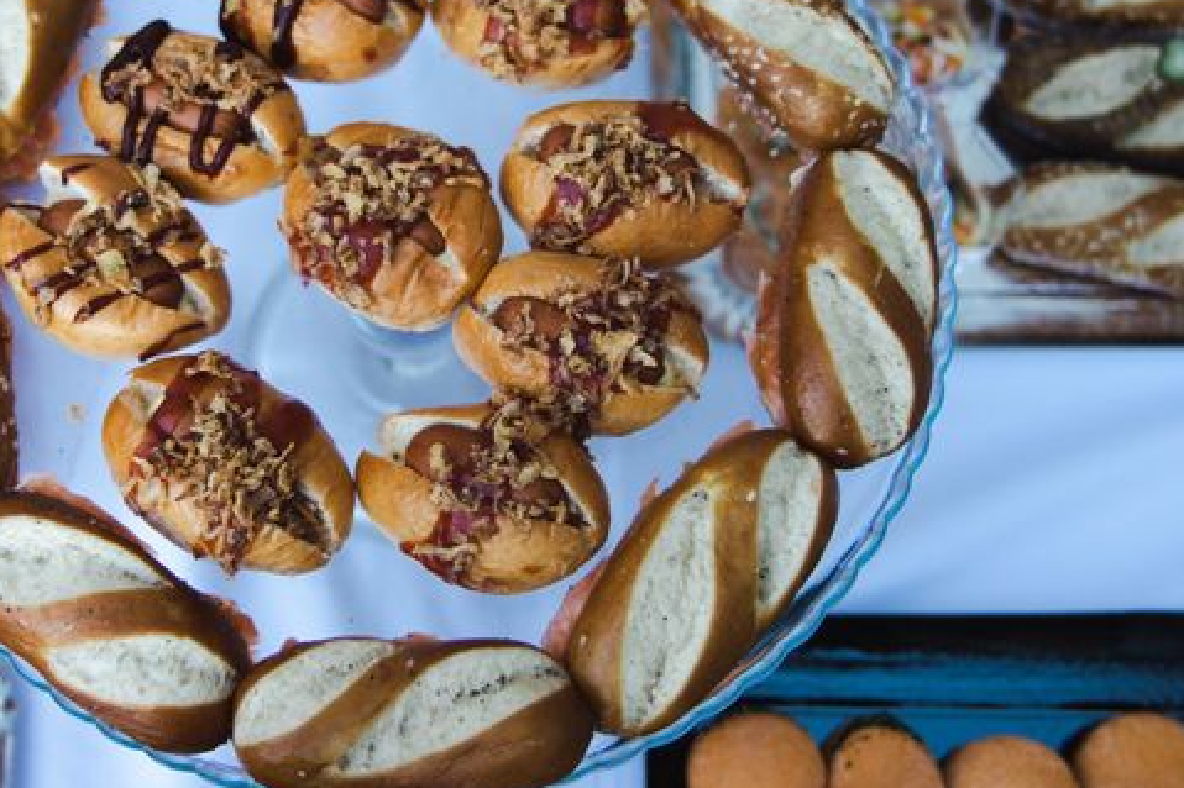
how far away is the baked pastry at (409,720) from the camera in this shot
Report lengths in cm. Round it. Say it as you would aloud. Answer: Seventy-five centimetres
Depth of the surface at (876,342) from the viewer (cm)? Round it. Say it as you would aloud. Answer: Eighty centimetres
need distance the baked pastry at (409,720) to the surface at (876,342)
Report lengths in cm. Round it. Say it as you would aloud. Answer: Twenty-two centimetres
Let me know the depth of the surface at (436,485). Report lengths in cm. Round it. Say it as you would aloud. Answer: Eighty centimetres
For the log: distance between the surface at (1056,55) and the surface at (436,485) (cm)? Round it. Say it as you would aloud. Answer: Forty-three centimetres
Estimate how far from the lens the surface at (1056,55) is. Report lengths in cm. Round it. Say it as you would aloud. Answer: One hundred four centimetres
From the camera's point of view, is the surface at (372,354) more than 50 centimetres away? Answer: Yes
